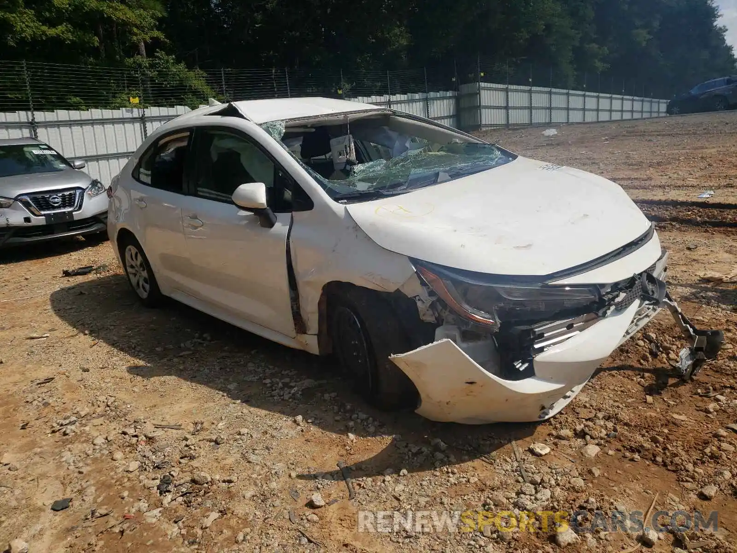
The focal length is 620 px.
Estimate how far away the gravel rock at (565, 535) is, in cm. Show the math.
Edge pixels: (555, 538), (579, 538)
Actual span ~ 9.6 cm
Span in the image = 579 - 555 = 24 px
Distance = focal length * actual span / span in the image = 620 * 9.6 / 24 = 248.0 cm
